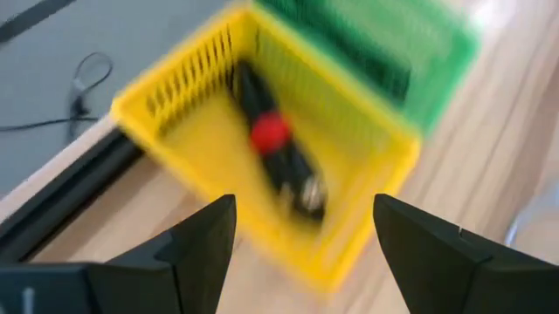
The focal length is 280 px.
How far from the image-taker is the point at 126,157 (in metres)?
0.18

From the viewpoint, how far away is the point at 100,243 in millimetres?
175

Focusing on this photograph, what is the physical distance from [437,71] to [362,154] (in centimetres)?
9.9

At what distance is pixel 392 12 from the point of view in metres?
0.24

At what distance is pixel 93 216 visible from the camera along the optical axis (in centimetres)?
17.9

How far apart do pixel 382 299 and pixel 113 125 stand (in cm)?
21.8

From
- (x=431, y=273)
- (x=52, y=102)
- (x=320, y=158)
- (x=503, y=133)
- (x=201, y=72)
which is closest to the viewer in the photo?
(x=431, y=273)

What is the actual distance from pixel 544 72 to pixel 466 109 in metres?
0.12

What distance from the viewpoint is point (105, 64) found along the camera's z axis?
107.4 centimetres

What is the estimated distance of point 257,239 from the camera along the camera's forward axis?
0.14 meters

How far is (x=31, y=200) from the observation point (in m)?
0.16

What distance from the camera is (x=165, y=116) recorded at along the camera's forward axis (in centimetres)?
18.4

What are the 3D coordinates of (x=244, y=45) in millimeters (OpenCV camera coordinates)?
(-27, -82, 203)

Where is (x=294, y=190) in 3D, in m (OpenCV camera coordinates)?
(0.009, 0.020, 0.187)

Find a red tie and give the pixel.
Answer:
(271, 132)

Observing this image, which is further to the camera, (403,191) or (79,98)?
(79,98)

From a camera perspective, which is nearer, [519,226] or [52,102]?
[519,226]

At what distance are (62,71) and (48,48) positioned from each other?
115mm
